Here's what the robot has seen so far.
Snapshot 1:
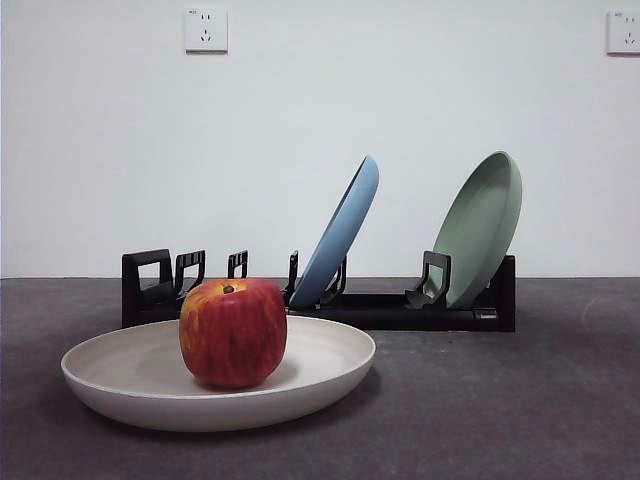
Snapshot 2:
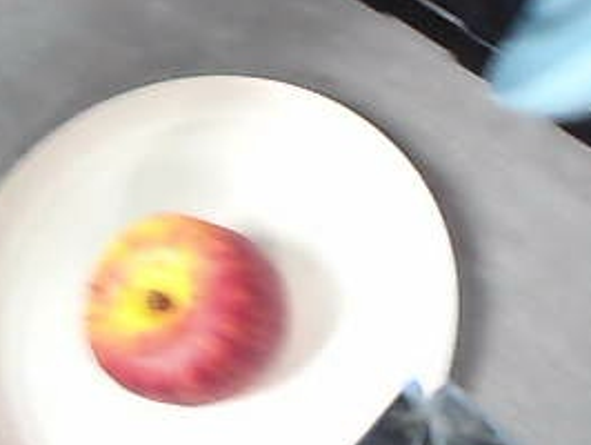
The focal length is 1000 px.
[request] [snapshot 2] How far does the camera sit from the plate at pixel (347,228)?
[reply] 411 millimetres.
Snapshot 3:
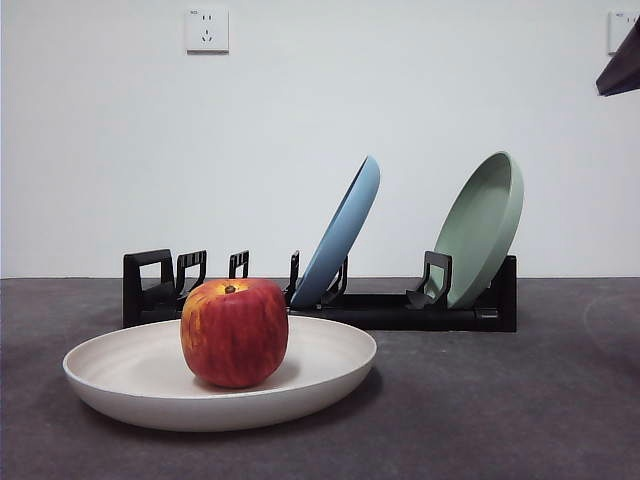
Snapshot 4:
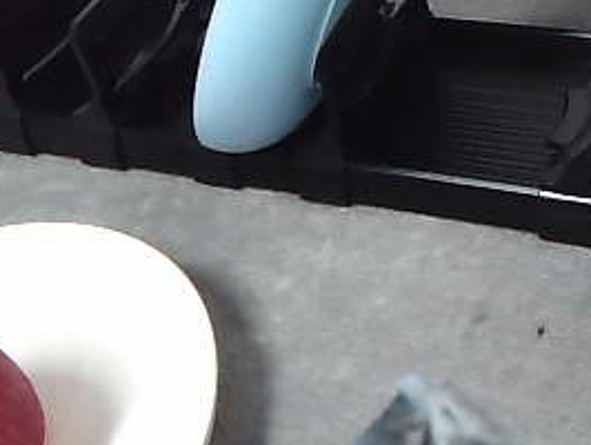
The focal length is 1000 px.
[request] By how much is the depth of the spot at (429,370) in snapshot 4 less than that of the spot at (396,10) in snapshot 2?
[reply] 80 millimetres.
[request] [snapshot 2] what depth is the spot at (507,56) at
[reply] 384 millimetres.
